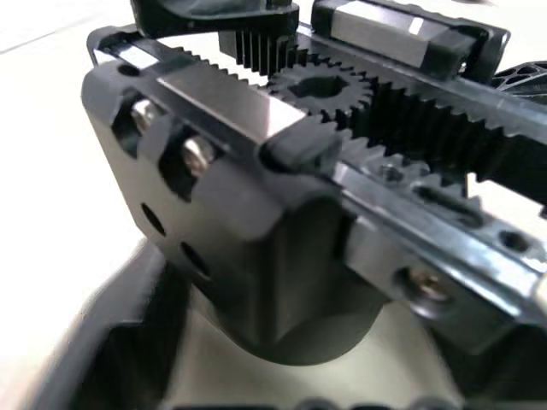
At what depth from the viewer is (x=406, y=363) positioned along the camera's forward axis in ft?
0.274

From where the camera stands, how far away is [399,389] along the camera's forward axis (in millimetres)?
79

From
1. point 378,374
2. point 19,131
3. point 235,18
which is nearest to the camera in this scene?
point 235,18

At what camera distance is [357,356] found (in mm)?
84

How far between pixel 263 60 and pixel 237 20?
0.011m

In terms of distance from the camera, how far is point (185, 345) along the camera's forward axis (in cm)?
8.1

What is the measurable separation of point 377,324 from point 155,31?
0.087 metres

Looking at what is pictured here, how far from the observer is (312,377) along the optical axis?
0.081 meters

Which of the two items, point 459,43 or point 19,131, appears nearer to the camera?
point 459,43

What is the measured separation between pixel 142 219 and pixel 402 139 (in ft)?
0.181

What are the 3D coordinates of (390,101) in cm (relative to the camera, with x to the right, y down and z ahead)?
(2.3, -2.0, 6.6)

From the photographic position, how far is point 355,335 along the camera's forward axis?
8.9 centimetres

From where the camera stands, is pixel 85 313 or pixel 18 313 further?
pixel 18 313

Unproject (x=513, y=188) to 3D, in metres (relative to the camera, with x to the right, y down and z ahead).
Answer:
(0.044, -0.003, 0.062)

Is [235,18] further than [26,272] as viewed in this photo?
No

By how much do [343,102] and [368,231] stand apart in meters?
0.026

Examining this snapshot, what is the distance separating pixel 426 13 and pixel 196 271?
7.1cm

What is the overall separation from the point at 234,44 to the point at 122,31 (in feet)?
0.078

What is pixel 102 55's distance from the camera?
0.222ft

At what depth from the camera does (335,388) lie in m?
0.079

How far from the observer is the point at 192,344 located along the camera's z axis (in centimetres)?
8.2

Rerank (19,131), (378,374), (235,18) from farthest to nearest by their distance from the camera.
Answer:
(19,131), (378,374), (235,18)

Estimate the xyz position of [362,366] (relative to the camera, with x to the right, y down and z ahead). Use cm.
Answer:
(2.2, 4.0, 8.3)
